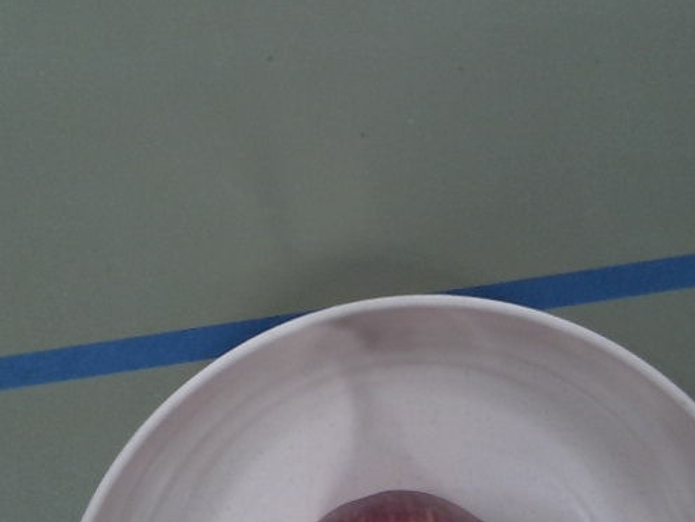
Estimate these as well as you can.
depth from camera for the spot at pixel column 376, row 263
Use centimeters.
Roughly 20 centimeters.
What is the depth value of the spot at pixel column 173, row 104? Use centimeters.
Depth: 20 centimeters.
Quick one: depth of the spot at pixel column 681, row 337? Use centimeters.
Maybe 19 centimeters.
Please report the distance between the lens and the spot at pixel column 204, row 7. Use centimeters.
The depth is 20 centimeters.
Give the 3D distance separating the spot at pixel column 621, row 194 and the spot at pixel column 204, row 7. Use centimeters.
Looks like 14 centimeters.
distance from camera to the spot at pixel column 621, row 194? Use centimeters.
That's 20 centimeters.
